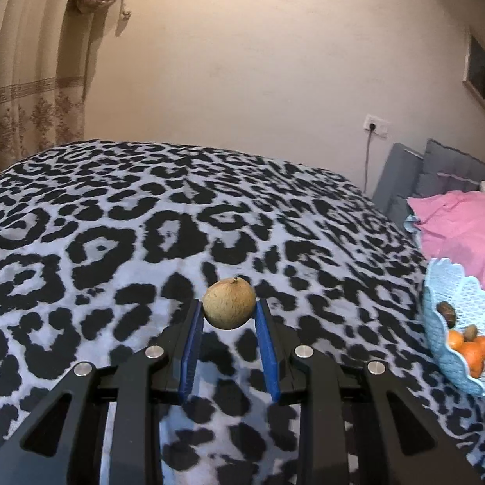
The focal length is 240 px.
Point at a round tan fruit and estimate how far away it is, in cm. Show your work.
Location: (228, 301)
Endpoints: (203, 310), (255, 297)
Span in pixels = √((255 − 203)² + (310 − 297)²) = 54 px
Real span ≈ 2.7 cm
Distance = focal length × real span / span in pixels = 240 × 2.7 / 54 = 12.0 cm
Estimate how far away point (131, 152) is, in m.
0.388
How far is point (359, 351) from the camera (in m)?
0.173
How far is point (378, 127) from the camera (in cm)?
104.2
